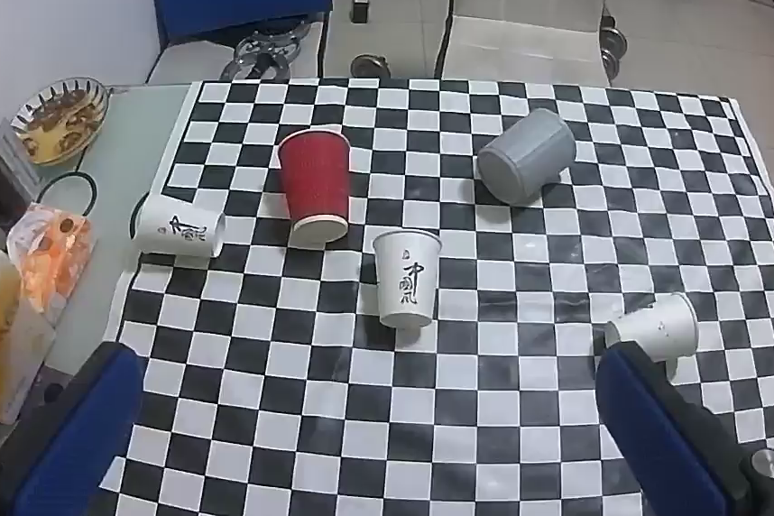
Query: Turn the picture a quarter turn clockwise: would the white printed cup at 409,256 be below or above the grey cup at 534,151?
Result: above
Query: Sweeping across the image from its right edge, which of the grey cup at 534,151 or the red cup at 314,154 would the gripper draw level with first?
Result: the grey cup
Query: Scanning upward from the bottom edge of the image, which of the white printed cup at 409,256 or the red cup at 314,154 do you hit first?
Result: the white printed cup
